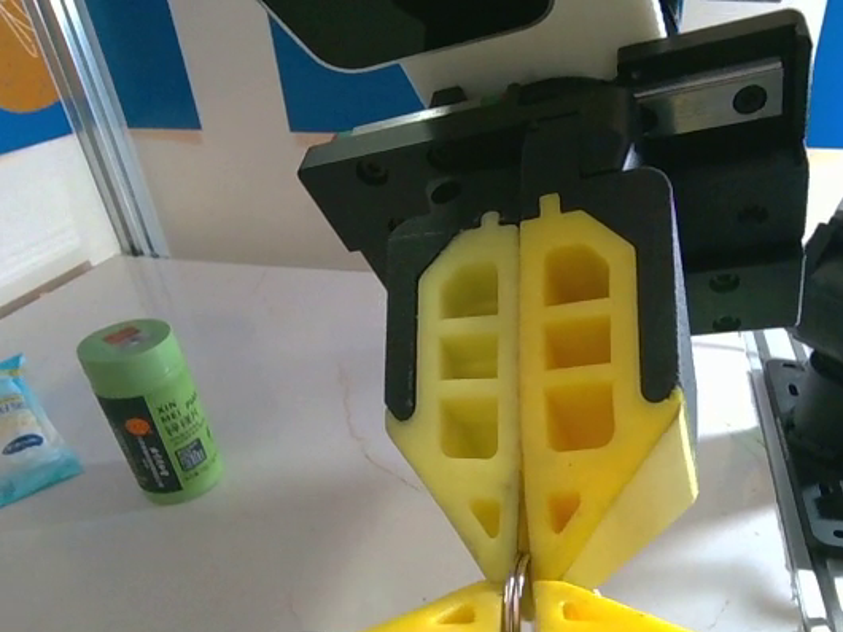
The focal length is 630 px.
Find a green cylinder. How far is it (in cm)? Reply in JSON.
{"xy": [132, 358], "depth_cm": 33.7}
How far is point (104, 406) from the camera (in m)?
0.352
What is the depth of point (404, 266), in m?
0.114
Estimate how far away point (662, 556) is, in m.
0.350
